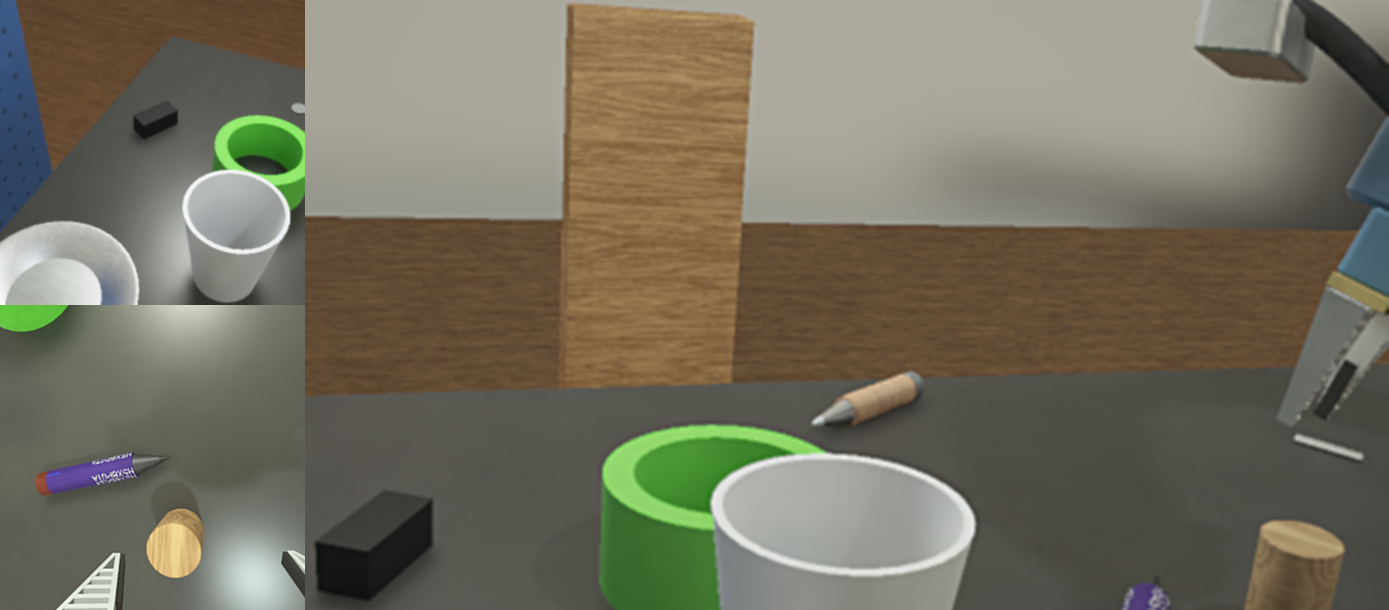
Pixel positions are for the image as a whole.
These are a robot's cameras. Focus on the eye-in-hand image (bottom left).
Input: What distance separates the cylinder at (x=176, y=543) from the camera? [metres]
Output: 0.183 m.
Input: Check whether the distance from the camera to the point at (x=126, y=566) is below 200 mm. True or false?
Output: False.
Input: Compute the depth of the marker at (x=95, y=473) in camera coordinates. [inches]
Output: 8.7 in.
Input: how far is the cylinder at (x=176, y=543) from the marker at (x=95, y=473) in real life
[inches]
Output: 3.0 in.
